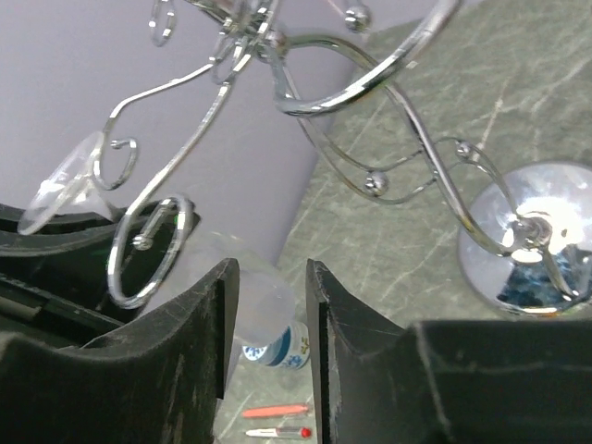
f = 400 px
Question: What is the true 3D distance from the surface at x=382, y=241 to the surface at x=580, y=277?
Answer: 8.7 inches

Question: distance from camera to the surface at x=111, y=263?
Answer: 8.9 inches

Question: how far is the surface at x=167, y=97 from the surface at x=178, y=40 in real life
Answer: 3.1 inches

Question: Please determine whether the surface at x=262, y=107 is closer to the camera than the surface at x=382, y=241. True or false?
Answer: false

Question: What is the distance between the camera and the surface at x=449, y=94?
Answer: 19.6 inches

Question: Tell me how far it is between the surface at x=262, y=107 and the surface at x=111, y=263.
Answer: 17.5 inches

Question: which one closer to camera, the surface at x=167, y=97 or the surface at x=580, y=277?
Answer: the surface at x=580, y=277

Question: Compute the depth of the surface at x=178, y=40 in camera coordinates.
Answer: 21.1 inches

